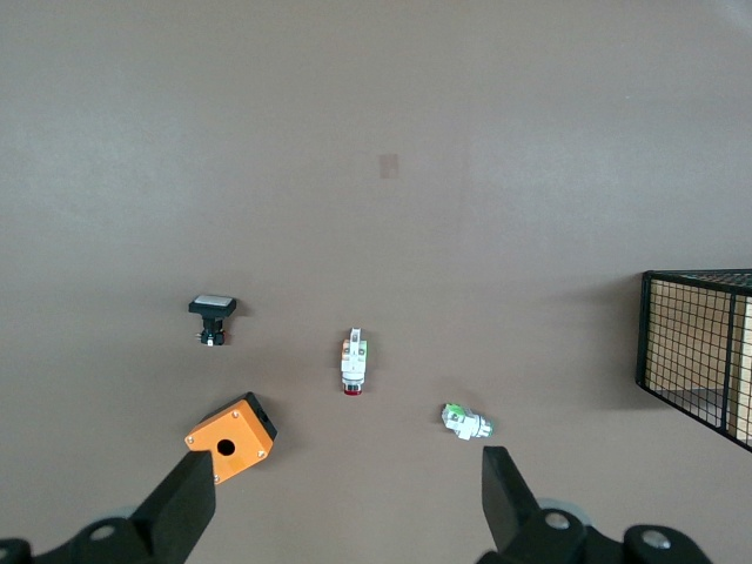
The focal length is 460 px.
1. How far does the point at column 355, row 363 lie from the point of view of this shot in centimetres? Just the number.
56.2
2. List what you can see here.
Orange block, black fitting, two whitish connectors, mesh container, gripper fingers
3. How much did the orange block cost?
Can't tell from the photo
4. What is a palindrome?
It is a word or phrase that reads the same forwards and backwards, such as "level".
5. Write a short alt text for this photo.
A robot gripper's dark fingers reach over a plain grey surface with a few small parts and a wire mesh container on it.
